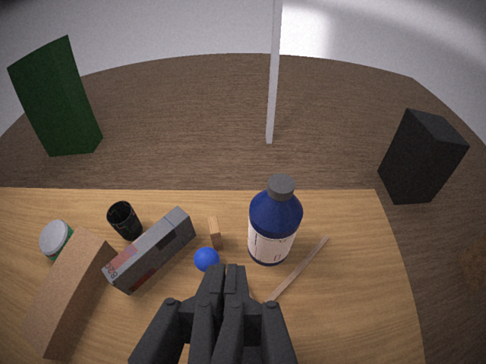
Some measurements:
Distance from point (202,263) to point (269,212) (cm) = 13.2 cm
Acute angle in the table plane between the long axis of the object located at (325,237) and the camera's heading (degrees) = 46 degrees
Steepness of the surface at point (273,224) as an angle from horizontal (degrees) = 56 degrees
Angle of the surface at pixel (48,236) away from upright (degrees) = 90 degrees
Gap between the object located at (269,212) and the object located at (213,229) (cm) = 4.0 cm
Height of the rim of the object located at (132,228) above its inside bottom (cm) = 5.7 cm
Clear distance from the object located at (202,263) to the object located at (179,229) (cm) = 3.3 cm
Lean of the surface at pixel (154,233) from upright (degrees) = 90 degrees
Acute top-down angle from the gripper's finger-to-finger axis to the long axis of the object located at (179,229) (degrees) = 50 degrees
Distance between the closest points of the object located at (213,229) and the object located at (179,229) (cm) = 2.6 cm
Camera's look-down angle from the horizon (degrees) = 47 degrees
